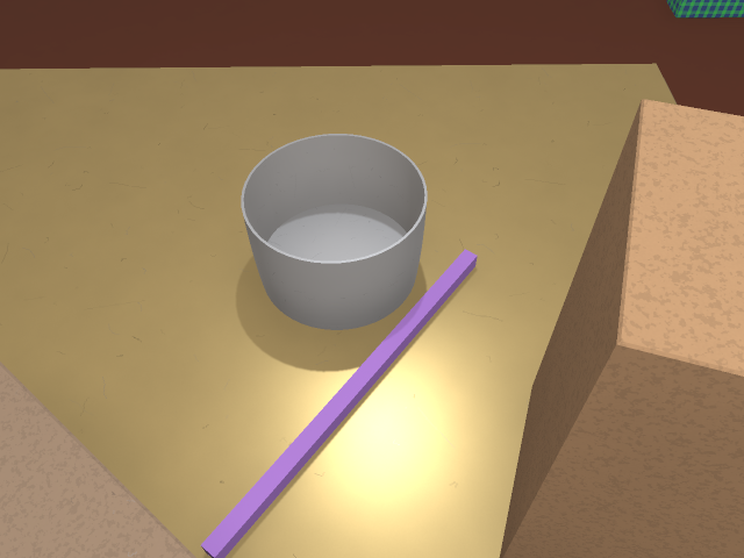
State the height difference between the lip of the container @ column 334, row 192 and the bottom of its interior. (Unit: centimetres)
6.0

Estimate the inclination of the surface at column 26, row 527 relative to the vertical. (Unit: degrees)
90

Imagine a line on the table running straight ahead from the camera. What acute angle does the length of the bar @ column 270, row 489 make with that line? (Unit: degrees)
38

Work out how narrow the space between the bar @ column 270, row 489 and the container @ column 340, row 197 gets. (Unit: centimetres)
1.1

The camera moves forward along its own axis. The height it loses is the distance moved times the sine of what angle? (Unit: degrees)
51

